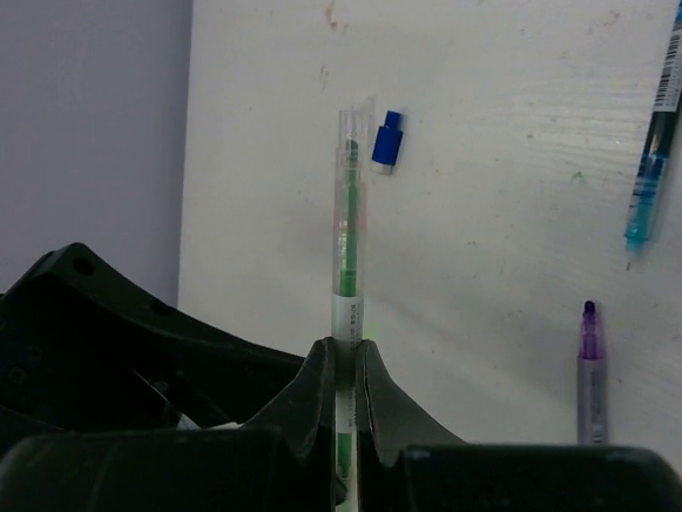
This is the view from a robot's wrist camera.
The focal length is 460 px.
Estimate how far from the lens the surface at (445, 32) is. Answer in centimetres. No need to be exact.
27 centimetres.

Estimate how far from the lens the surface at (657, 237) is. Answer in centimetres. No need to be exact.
18 centimetres.

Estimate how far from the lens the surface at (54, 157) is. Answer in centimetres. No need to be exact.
56 centimetres.

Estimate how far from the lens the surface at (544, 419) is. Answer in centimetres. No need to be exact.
23 centimetres.

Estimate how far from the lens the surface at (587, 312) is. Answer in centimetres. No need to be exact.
20 centimetres.

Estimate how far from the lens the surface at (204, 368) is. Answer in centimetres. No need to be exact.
18 centimetres.

